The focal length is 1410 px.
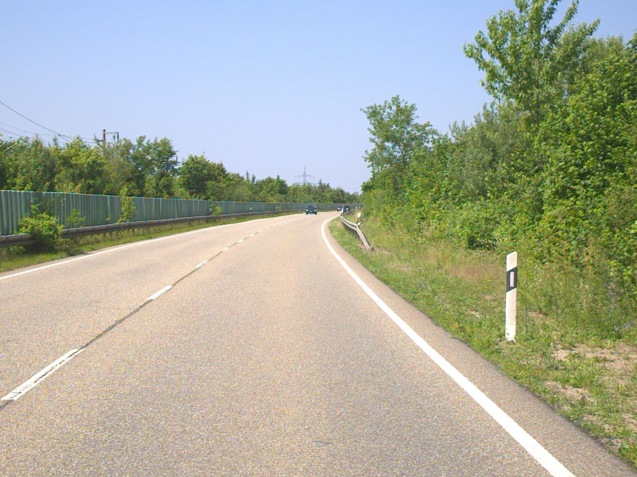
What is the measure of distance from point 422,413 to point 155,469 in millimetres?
3032

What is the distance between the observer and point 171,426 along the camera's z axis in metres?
9.71

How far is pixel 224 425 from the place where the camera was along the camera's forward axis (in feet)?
32.1

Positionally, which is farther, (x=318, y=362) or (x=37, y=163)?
(x=37, y=163)

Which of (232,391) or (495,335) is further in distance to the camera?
(495,335)

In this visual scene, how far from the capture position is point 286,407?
420 inches

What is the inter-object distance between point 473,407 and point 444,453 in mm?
2119

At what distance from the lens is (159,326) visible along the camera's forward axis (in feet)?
57.2

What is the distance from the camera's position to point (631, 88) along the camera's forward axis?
2545 centimetres

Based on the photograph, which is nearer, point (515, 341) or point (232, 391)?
point (232, 391)

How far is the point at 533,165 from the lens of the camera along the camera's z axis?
125ft

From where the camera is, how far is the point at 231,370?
1300cm

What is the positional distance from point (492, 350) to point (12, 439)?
754cm

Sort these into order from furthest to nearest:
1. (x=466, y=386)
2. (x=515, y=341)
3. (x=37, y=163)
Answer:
1. (x=37, y=163)
2. (x=515, y=341)
3. (x=466, y=386)

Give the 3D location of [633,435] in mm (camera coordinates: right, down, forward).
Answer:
(2228, 1386, 10016)

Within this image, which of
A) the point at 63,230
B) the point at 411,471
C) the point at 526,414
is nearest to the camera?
the point at 411,471

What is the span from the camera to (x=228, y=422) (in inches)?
392

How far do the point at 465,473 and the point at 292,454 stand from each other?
1107mm

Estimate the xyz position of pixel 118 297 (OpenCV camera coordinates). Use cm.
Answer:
(-322, 94, 2257)

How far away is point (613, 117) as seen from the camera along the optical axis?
82.2 feet

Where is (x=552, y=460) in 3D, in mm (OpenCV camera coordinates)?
(1444, 1365, 8718)

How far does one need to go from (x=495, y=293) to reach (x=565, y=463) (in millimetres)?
19082

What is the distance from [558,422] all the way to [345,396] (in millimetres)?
1902
